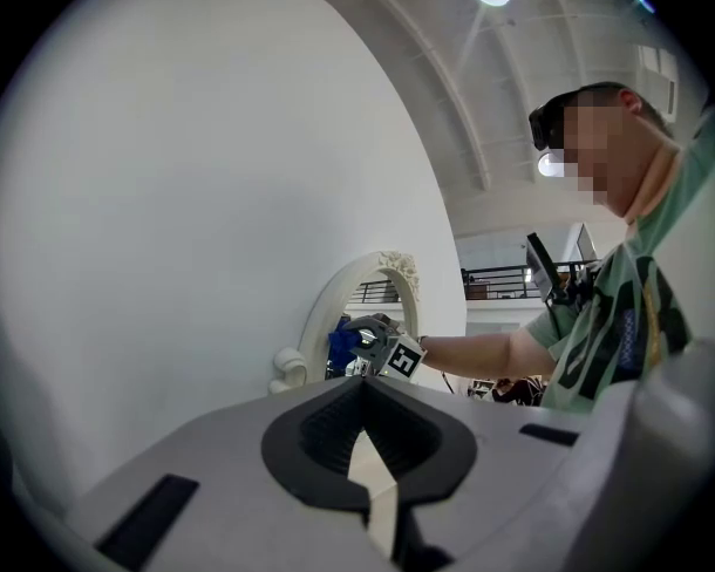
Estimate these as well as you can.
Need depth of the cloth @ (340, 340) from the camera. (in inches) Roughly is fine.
14 inches
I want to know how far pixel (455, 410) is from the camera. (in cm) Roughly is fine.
6 centimeters
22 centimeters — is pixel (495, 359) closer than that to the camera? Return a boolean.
false
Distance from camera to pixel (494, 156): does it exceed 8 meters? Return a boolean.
false
